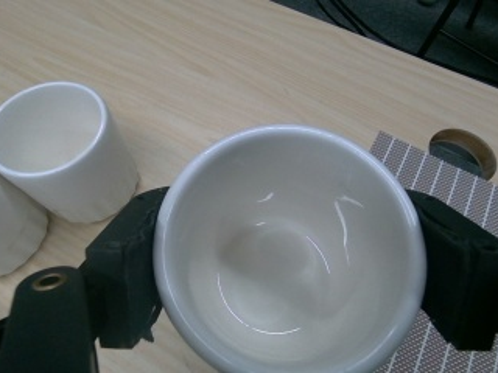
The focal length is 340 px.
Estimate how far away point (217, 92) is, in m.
0.278
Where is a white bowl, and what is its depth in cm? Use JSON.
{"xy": [290, 247], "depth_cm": 10.5}
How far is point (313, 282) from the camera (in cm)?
9.9
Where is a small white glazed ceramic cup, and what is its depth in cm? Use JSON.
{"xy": [56, 151], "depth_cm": 21.4}
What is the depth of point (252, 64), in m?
0.293
